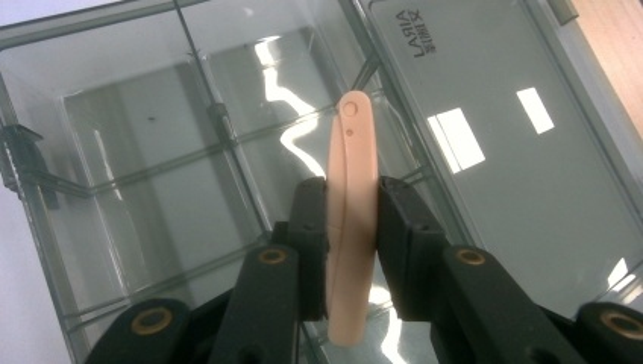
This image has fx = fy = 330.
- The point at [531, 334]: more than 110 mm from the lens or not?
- No
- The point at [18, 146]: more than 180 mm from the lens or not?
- No
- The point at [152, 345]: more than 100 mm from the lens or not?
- No
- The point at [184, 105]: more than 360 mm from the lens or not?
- No
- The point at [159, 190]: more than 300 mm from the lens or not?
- No
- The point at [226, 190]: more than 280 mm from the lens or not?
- No
